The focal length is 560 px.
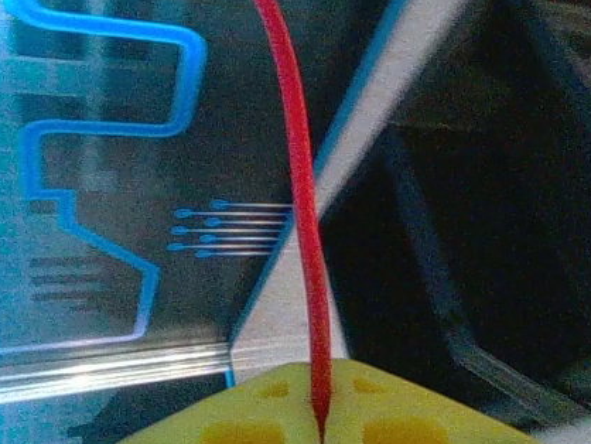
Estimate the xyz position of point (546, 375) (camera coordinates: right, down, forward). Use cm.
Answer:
(11.8, 7.2, 25.9)

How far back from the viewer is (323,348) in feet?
0.279

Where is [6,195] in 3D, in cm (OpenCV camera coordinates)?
(-29.6, -2.7, 57.4)

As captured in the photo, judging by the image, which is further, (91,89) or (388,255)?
(91,89)

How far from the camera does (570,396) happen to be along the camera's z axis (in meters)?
0.254

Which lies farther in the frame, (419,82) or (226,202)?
(226,202)

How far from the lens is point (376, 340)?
1.296 feet

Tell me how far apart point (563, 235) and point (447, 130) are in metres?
0.088

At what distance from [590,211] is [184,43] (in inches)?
13.50

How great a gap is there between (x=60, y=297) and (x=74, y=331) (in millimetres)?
109

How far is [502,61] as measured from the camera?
0.285m

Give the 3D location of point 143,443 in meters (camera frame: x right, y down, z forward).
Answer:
(-0.018, 0.026, 0.068)

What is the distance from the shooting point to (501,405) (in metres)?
0.286

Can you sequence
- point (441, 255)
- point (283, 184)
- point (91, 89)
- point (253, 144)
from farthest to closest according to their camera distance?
1. point (283, 184)
2. point (253, 144)
3. point (91, 89)
4. point (441, 255)

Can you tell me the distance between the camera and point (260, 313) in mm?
801

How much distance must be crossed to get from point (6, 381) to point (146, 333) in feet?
0.722

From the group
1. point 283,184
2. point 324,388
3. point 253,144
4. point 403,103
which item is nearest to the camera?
point 324,388

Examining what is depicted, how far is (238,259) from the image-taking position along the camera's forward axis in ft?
2.573

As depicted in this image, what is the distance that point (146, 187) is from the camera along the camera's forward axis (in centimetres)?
61.3

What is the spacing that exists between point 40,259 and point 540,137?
0.588m

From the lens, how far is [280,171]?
0.640m

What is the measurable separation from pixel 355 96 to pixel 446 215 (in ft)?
0.876
